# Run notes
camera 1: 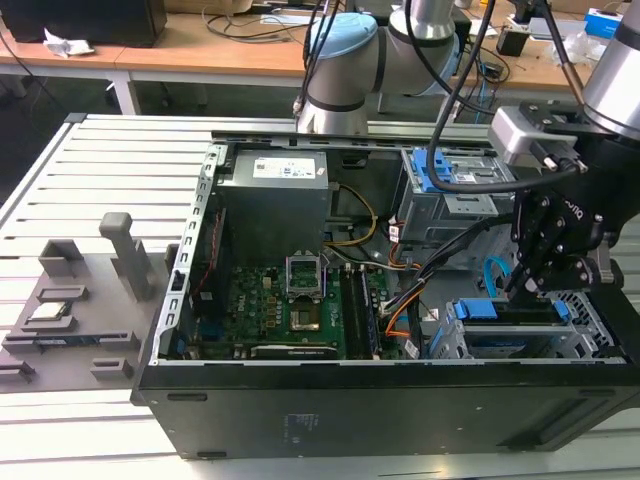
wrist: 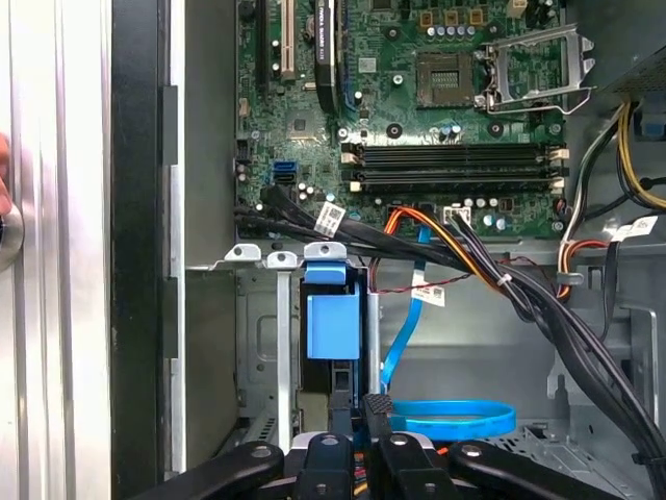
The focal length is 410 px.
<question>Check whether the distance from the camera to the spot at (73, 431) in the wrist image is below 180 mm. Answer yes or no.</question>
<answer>No</answer>
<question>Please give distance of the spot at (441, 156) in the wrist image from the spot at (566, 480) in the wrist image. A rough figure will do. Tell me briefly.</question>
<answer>~240 mm</answer>
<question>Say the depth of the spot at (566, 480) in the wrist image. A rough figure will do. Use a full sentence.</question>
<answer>The camera is 96 mm from the spot at (566, 480) in the wrist image.</answer>
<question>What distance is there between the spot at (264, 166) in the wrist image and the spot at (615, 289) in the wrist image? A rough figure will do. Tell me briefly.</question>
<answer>~249 mm</answer>
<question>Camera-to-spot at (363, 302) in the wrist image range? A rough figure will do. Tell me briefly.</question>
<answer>Somewhere near 181 mm.</answer>
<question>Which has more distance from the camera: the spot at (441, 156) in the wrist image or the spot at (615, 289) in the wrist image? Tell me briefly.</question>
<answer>I think the spot at (441, 156) in the wrist image.</answer>
